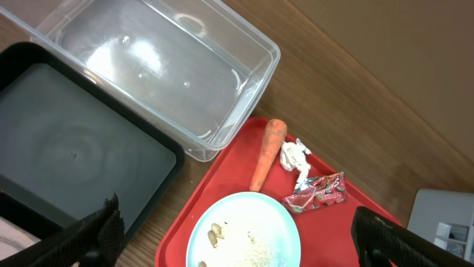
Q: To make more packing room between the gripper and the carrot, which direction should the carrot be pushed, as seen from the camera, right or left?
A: right
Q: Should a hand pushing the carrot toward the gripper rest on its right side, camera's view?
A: yes
